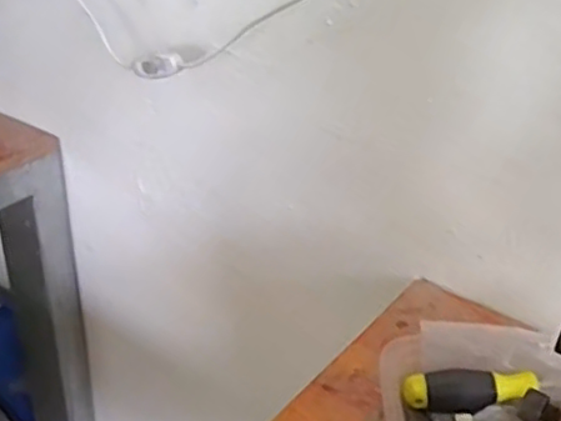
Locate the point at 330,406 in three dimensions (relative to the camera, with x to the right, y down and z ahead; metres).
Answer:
(0.037, 0.144, 0.526)

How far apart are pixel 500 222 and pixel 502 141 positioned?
0.072 meters

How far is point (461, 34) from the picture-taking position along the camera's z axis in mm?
572

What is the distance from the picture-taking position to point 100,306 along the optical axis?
106.3cm

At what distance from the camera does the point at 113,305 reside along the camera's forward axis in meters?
1.071

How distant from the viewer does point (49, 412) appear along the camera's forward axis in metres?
1.183

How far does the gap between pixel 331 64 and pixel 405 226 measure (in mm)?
282

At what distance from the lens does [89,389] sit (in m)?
1.148

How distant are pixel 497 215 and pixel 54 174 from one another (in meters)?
0.576

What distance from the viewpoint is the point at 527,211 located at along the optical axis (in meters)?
0.603

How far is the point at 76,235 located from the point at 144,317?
190 mm

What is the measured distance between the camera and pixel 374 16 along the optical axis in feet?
1.964

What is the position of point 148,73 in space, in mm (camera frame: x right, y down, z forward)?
(-124, -129, 660)

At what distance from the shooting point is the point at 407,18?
1.915 ft

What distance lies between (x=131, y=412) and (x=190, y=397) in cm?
10.1

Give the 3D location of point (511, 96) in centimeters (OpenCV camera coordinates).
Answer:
(18.8, -9.3, 57.7)

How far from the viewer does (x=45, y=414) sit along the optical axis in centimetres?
118.5
